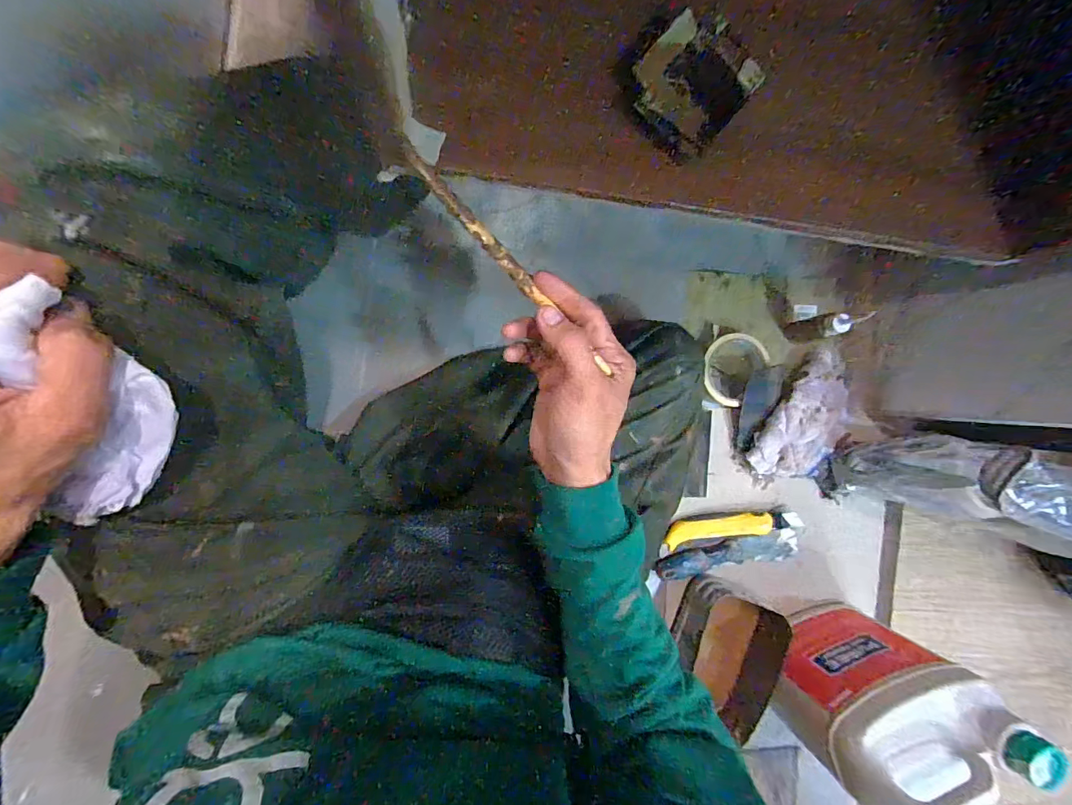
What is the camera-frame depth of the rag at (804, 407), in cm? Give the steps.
Edge pixels: (839, 356), (758, 479)
True size parallel to the image plane ~ 19.8 cm
Apparent size = sqrt((839 - 758)**2 + (479 - 356)**2) = 147 px
Focal length ~ 460 px
Distance from the camera = focal length * true size / apparent size = 460 * 19.8 / 147 = 62.0 cm
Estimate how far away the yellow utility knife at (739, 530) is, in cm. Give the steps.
Edge pixels: (664, 538), (796, 514)
True size parallel to the image plane ~ 17.7 cm
Apparent size = sqrt((796 - 664)**2 + (538 - 514)**2) = 134 px
Distance from the camera = focal length * true size / apparent size = 460 * 17.7 / 134 = 60.8 cm
